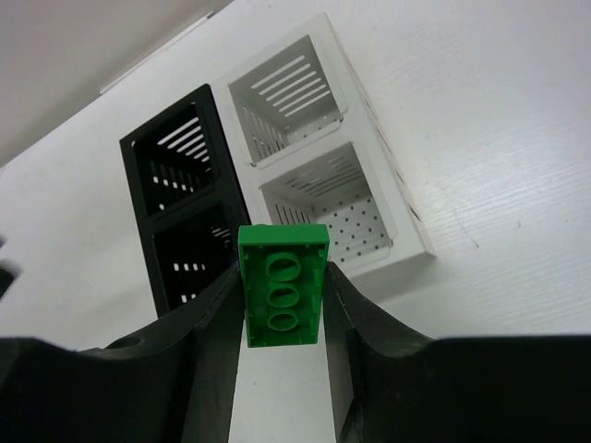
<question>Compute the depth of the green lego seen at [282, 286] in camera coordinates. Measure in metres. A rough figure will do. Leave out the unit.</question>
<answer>0.14</answer>
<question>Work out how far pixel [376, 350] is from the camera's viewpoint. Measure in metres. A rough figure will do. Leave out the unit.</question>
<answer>0.06</answer>
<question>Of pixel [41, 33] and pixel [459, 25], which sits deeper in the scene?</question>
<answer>pixel [41, 33]</answer>
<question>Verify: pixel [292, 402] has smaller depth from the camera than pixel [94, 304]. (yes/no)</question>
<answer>yes</answer>
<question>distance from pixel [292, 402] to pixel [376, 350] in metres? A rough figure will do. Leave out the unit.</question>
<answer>0.36</answer>
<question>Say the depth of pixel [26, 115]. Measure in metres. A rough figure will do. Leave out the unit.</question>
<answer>0.58</answer>
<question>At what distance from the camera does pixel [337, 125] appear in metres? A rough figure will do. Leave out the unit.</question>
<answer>0.25</answer>
